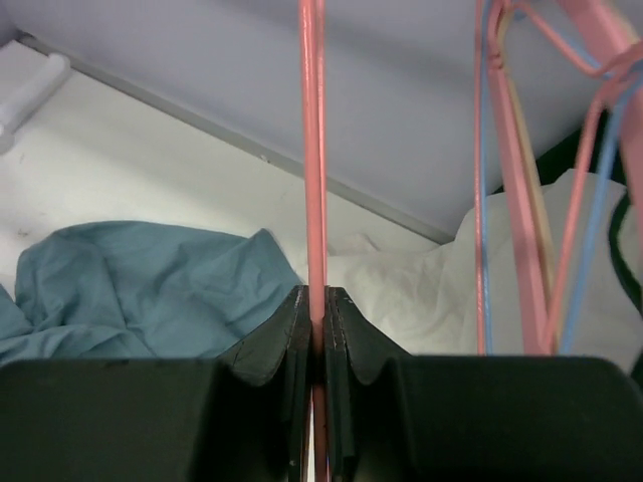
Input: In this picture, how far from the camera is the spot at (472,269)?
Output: 52.7 centimetres
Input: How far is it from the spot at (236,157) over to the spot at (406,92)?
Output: 30.1 centimetres
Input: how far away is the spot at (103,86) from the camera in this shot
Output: 68.6 centimetres
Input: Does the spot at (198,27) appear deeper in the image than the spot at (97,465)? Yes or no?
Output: yes
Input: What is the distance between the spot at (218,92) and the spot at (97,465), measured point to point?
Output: 67.3 centimetres
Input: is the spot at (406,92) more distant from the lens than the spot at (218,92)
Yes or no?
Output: no
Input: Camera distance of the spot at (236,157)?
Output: 65.7 centimetres
